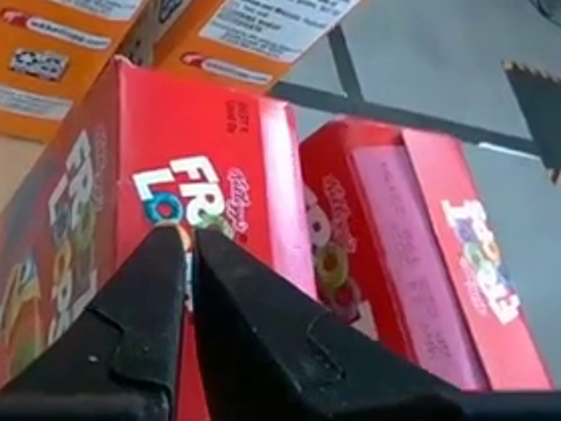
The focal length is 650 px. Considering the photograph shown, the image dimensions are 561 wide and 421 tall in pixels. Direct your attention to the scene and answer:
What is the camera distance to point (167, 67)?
0.213 metres

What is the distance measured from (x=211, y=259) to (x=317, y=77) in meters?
1.786

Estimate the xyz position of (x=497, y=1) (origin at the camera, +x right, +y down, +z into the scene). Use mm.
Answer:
(814, -806, 2654)

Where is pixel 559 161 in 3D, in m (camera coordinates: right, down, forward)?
(0.878, -0.167, 2.327)

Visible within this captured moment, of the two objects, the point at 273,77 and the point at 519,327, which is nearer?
the point at 519,327

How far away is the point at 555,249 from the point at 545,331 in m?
0.303

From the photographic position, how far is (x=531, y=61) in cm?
256.7

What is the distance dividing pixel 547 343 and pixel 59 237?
1924mm

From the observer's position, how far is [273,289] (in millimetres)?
84

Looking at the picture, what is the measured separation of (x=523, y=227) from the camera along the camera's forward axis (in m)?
2.069

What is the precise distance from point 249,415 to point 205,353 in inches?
0.81

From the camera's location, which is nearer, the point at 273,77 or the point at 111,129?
the point at 111,129

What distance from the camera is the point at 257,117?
13.9 centimetres

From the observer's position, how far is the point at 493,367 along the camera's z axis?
0.145m

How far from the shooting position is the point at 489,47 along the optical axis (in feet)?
8.033

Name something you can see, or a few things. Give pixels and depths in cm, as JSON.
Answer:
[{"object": "pink-red box", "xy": [191, 199], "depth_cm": 12.1}]

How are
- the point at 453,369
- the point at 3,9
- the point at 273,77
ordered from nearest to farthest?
the point at 453,369
the point at 3,9
the point at 273,77

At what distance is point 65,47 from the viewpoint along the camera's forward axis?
0.188 metres
